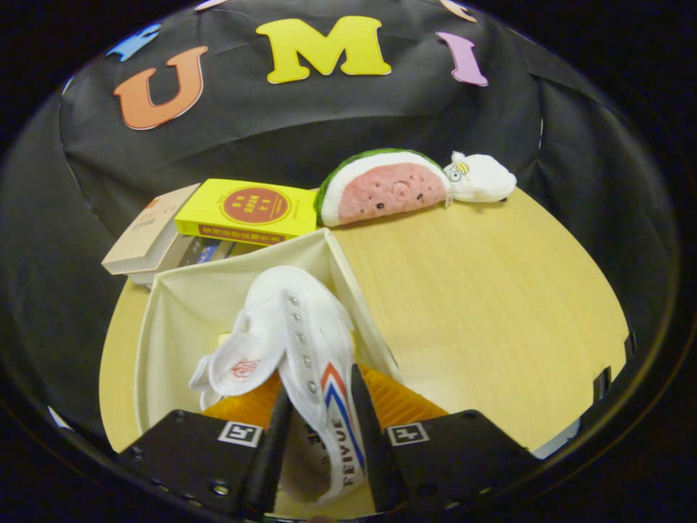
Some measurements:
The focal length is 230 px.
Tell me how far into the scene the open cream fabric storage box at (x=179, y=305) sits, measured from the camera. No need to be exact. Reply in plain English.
It's 21cm away.
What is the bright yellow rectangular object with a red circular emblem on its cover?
It is a thick book.
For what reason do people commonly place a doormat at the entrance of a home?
People place a doormat at the entrance so that dirt and moisture can be wiped from shoes before entering.
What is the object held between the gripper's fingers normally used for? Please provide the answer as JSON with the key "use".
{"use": "wearing on the foot"}
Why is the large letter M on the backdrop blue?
The letter M is yellow, not blue.
